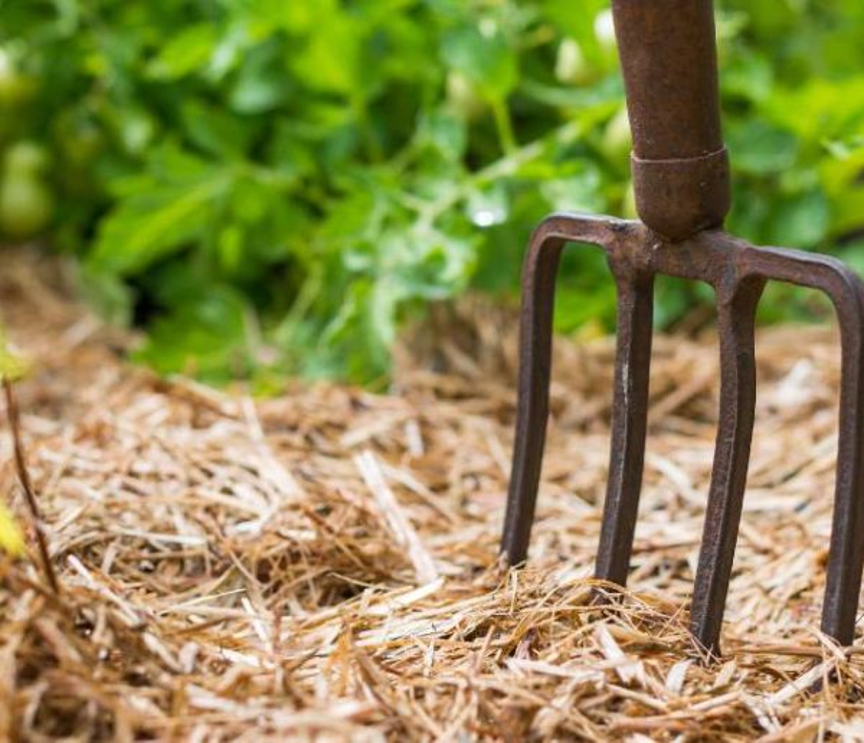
The estimated width of the fork tine seen at column 727, row 461 is 1.7 cm.
From where the picture was taken, the fork tine seen at column 727, row 461 is about 102.0 cm away.
